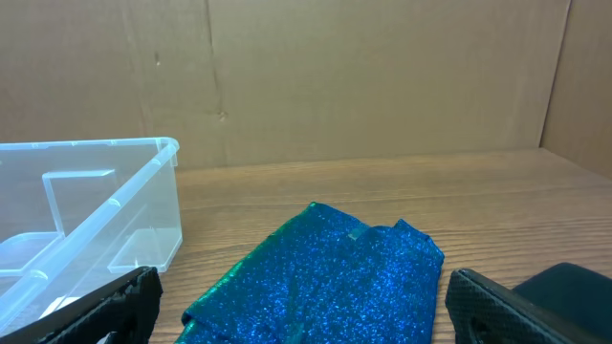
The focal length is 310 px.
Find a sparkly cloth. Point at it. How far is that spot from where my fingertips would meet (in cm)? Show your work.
Where the fingertips would meet: at (302, 284), depth ≈ 9.5 cm
Sparkly cloth: at (335, 283), depth ≈ 28.9 cm
Forward = object depth − fingertip depth = 28.9 − 9.5 = 19.4 cm
Right of the fingertips ≈ 3.0 cm
Down from the fingertips ≈ 7.0 cm
Total distance = √(forward² + right² + down²) = √(19.4² + 3.0² + 7.0²) = 20.8 cm
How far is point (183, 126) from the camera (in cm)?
60.5
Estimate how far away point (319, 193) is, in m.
0.524
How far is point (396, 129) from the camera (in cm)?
63.9
